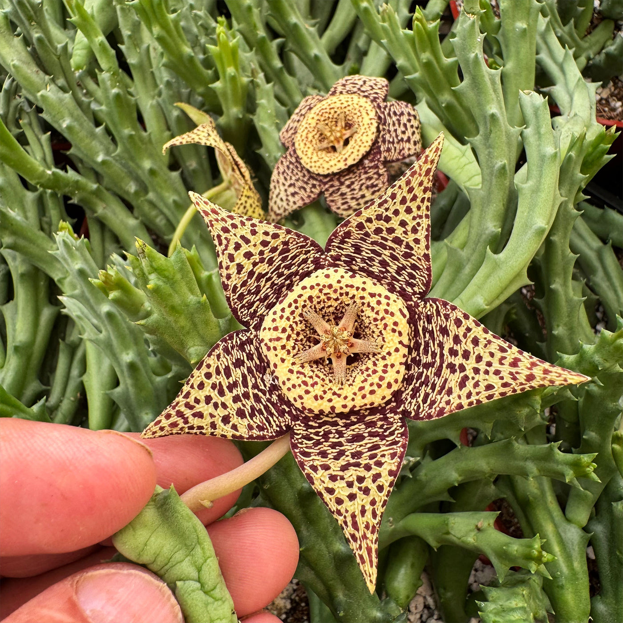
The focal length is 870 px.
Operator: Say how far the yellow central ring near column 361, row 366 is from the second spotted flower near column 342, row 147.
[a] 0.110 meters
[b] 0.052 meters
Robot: [b]
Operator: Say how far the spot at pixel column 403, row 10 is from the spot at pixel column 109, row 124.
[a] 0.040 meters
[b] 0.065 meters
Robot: [b]
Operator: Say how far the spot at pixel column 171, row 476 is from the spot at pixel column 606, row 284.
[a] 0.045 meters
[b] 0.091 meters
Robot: [b]
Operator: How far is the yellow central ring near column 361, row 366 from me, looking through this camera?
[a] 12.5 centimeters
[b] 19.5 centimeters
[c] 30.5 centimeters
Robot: [a]
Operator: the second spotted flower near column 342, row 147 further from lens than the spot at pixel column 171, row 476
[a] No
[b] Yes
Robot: [b]
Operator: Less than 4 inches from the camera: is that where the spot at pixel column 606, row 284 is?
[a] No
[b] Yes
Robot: [a]
